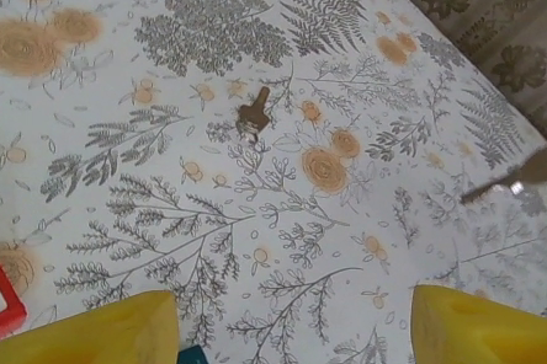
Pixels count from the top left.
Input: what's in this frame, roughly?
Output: A small brown object lies on a white cloth printed with grey plants and orange spots, with yellow gripper tips at the bottom and parts of a few other objects near the edges.
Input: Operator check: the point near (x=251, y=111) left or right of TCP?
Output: Left
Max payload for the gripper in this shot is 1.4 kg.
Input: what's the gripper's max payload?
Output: 1.4 kg
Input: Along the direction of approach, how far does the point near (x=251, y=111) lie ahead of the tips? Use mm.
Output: Approximately 262 mm
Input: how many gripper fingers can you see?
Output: Two gripper fingers are visible.
